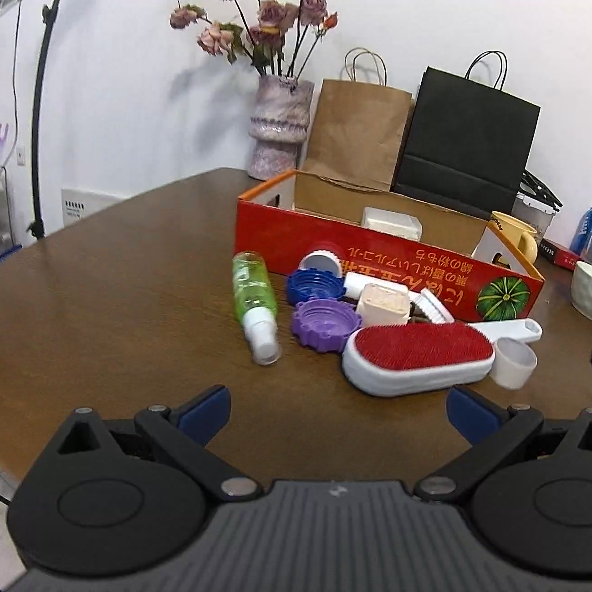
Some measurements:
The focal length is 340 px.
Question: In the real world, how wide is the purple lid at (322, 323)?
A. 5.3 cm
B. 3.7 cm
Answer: A. 5.3 cm

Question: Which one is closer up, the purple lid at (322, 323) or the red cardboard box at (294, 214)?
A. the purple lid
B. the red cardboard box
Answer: A. the purple lid

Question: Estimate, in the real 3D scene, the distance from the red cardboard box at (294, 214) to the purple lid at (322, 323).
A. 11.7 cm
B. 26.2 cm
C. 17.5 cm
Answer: A. 11.7 cm

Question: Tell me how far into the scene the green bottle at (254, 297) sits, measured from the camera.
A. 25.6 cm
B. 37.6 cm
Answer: A. 25.6 cm

